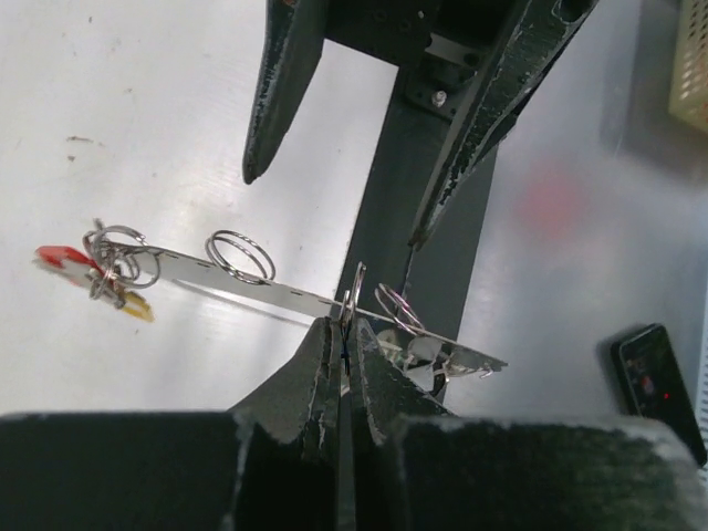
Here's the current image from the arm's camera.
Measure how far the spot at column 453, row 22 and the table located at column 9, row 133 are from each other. 340 millimetres.
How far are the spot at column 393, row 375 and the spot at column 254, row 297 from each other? 322 millimetres.
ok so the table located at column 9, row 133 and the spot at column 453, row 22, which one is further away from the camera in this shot The table located at column 9, row 133.
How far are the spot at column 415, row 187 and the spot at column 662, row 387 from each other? 356 millimetres.
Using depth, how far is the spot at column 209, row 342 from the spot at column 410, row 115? 284 millimetres.
